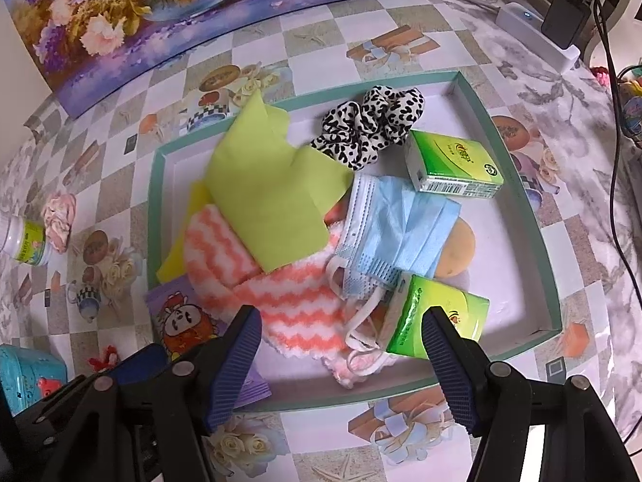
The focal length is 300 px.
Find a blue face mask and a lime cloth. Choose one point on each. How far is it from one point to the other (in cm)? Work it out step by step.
Blue face mask: at (396, 227), depth ≈ 18.0 cm
Lime cloth: at (275, 190), depth ≈ 18.8 cm
Difference across the image ≈ 8.0 cm
Depth difference = 18.8 - 18.0 = 0.8 cm
Distance = √(difference across the image² + depth difference²) = √(8.0² + 0.8²) = 8.0 cm
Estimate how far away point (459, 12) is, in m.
0.28
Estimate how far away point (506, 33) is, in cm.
26.8
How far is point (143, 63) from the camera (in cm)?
31.2
